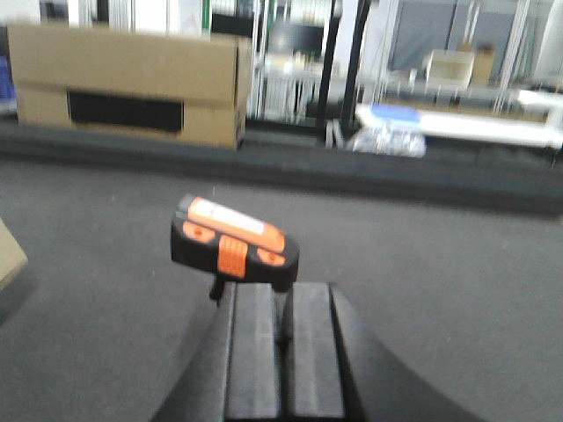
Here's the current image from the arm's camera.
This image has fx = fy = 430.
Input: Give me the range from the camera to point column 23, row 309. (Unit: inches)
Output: 19.1 inches
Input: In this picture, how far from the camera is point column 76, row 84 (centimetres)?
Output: 91.0 centimetres
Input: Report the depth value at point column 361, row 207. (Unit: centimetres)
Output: 86.8 centimetres
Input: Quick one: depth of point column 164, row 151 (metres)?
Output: 0.925 metres
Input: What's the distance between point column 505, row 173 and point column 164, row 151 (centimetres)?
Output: 72.2 centimetres
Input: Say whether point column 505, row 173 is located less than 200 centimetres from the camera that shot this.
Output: yes
